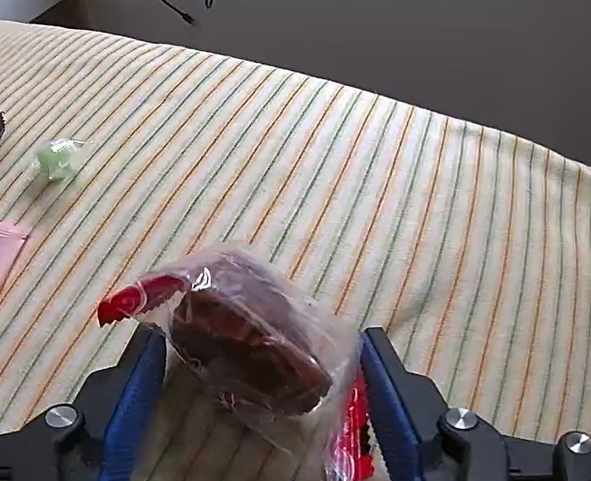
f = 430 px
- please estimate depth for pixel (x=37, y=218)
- Depth: 5.9 inches.
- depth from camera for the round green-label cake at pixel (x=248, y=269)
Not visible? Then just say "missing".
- missing
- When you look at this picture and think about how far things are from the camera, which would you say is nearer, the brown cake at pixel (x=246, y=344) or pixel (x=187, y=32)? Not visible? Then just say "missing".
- It looks like the brown cake at pixel (x=246, y=344) is nearer.
